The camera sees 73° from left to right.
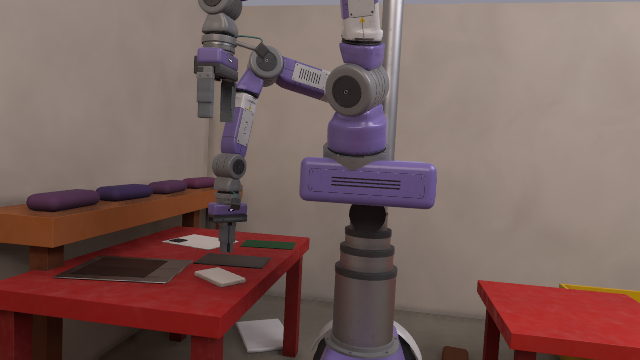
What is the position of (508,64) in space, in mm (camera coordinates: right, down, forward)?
(994, -609, 2296)

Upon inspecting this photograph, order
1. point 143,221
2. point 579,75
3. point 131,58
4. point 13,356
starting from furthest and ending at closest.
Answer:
point 579,75, point 131,58, point 143,221, point 13,356

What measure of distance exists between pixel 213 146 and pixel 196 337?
1769mm

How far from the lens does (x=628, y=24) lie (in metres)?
2.19

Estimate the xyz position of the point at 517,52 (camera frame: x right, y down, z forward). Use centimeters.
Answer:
(103.7, -66.9, 228.5)

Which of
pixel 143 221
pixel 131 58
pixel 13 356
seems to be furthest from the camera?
pixel 131 58

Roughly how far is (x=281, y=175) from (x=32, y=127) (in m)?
1.37

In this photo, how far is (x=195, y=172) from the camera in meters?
2.48

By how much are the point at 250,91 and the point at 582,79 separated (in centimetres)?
188.7

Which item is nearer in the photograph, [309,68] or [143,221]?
[309,68]

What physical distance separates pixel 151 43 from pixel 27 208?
1.00m

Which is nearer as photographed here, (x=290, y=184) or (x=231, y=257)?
(x=231, y=257)

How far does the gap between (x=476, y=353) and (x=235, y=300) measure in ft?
4.53

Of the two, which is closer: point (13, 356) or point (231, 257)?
point (13, 356)

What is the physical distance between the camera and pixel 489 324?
1.74m

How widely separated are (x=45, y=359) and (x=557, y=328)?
1496 millimetres

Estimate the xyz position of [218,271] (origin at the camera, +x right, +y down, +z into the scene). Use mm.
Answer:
(-288, 260, 1237)

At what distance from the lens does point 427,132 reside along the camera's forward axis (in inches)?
94.04

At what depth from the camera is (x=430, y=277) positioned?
2.42 m

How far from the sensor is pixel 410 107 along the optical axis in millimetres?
2398

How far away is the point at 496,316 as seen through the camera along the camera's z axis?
1.46 m

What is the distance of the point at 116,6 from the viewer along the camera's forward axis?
1726 mm

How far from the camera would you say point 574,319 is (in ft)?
4.62
